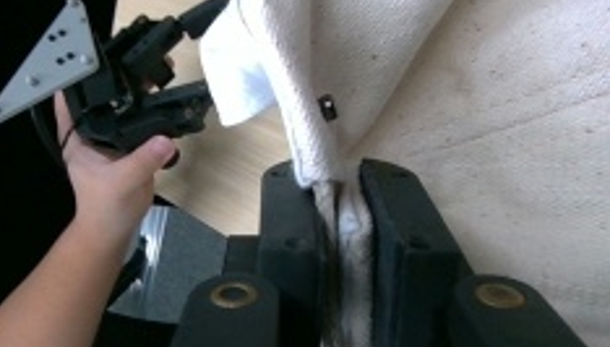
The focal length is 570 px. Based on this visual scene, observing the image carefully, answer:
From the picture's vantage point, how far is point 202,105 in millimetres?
378

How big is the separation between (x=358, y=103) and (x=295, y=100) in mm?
42

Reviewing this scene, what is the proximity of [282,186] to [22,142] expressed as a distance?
46.08 inches

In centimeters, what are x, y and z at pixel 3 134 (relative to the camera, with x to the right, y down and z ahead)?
(-59.3, -7.7, 109.2)

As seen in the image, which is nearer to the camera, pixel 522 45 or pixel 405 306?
pixel 405 306

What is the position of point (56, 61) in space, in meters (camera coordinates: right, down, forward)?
(-0.158, -0.071, 0.352)

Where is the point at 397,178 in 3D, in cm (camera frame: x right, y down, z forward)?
(1.6, 0.1, 10.1)

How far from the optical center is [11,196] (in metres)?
1.136

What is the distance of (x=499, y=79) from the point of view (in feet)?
0.532

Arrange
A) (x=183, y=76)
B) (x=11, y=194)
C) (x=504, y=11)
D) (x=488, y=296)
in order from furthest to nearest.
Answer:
(x=11, y=194)
(x=183, y=76)
(x=504, y=11)
(x=488, y=296)

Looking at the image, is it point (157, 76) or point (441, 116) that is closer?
point (441, 116)

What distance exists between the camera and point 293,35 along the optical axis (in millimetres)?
100

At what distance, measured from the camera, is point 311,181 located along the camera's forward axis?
0.094 metres

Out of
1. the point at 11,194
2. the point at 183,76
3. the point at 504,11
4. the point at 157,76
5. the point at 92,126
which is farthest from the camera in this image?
the point at 11,194

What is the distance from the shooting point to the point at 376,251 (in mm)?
89

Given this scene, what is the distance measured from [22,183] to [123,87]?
890 mm

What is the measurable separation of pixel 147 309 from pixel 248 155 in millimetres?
1427

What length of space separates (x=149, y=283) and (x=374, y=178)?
5.693ft

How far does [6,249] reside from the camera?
115.6 centimetres

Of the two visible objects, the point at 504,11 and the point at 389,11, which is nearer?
the point at 389,11

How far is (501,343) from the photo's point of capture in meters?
0.063

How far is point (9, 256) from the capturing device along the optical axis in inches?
45.81

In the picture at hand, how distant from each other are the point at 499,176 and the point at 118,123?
0.281m
